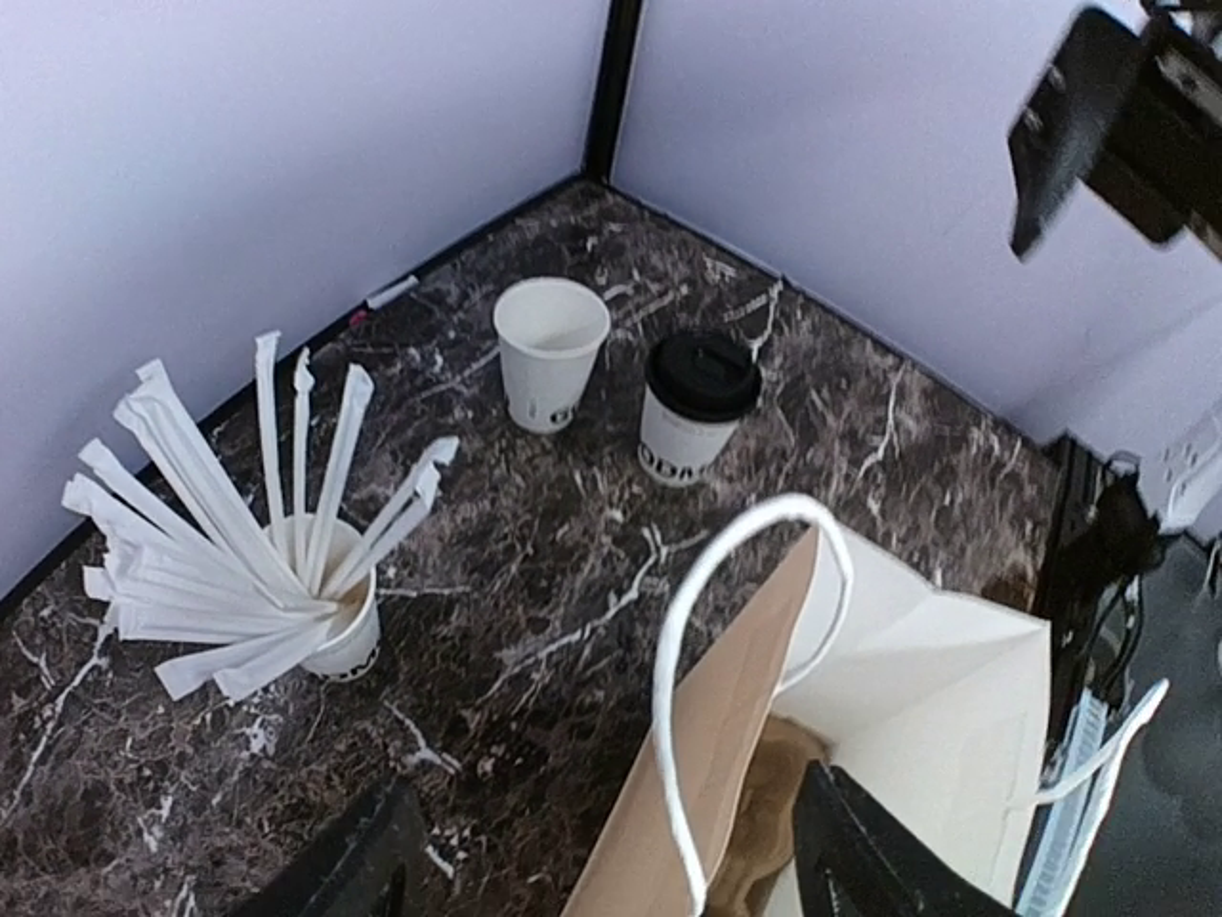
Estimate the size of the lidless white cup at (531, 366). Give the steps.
Real span ≈ 12.5 cm
Endpoints: (510, 417), (568, 279)
Span in the image = √((568 - 510)² + (417 - 279)²) = 150 px
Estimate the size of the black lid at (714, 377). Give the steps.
Real span ≈ 8.5 cm
Endpoints: (648, 368), (761, 384)
Span in the image = √((761 - 648)² + (384 - 368)²) = 114 px
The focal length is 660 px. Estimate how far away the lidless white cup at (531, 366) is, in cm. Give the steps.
Distance from the camera = focal length × real span / span in the image = 660 × 12.5 / 150 = 55.0 cm
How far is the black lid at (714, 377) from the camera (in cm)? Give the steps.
Distance from the camera = focal length × real span / span in the image = 660 × 8.5 / 114 = 49.2 cm
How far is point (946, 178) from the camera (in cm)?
60.2
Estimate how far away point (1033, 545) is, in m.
0.57
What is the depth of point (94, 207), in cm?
34.1
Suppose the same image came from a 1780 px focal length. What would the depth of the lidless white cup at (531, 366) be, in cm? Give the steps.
Distance from the camera = focal length × real span / span in the image = 1780 × 12.5 / 150 = 148.3 cm
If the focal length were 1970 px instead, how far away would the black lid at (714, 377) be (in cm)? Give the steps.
Distance from the camera = focal length × real span / span in the image = 1970 × 8.5 / 114 = 146.9 cm
